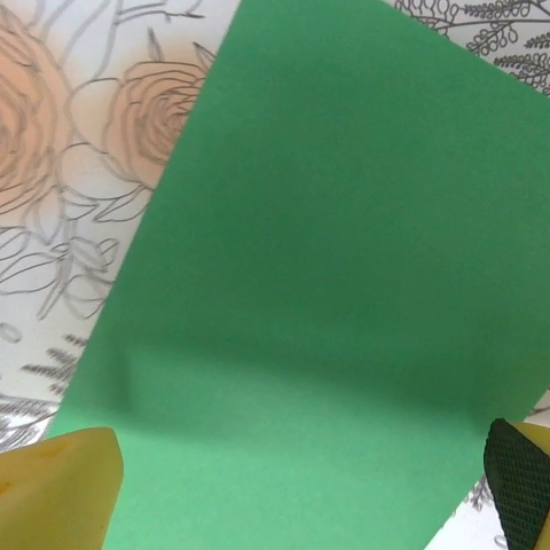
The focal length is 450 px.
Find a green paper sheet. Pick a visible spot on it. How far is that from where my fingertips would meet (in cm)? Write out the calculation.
Where the fingertips would meet: at (306, 445), depth ≈ 9.3 cm
Green paper sheet: at (385, 240), depth ≈ 9.3 cm
Forward = object depth − fingertip depth = 9.3 − 9.3 = 0.0 cm
Right of the fingertips ≈ 1.6 cm
Down from the fingertips ≈ -4.3 cm
Straight-line distance = √(forward² + right² + down²) = √(0.0² + 1.6² + (-4.3)²) = 4.6 cm
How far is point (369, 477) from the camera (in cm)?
10.8
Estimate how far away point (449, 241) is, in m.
0.093
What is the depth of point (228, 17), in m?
0.084
